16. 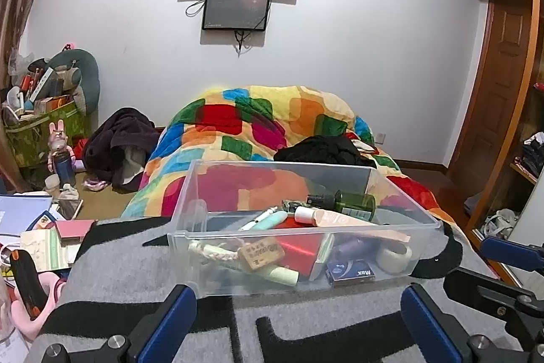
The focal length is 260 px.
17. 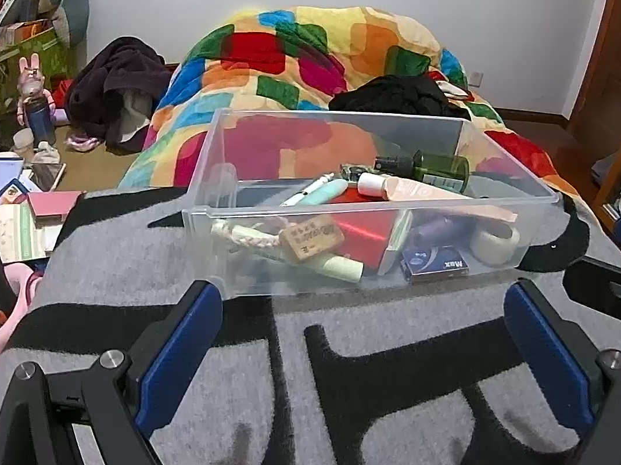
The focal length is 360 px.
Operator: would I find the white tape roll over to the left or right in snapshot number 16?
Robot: right
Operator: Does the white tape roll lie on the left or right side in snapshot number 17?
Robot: right
